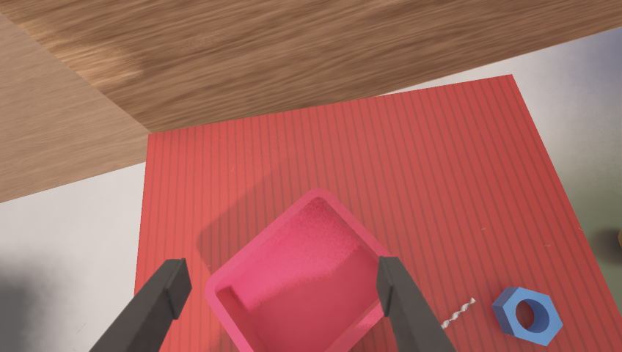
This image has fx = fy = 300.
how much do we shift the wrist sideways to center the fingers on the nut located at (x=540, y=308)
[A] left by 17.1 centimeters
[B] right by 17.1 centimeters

[B] right by 17.1 centimeters

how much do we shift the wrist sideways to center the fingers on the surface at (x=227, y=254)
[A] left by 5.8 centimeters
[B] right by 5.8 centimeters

[A] left by 5.8 centimeters

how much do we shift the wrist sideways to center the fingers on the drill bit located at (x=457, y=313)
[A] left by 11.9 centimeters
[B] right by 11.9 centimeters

[B] right by 11.9 centimeters

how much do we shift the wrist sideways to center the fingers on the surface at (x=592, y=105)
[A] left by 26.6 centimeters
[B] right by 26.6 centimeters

[B] right by 26.6 centimeters

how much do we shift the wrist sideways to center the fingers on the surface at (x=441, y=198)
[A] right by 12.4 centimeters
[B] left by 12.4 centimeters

[A] right by 12.4 centimeters

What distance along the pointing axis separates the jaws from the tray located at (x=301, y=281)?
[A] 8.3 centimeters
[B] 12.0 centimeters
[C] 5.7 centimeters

[A] 8.3 centimeters

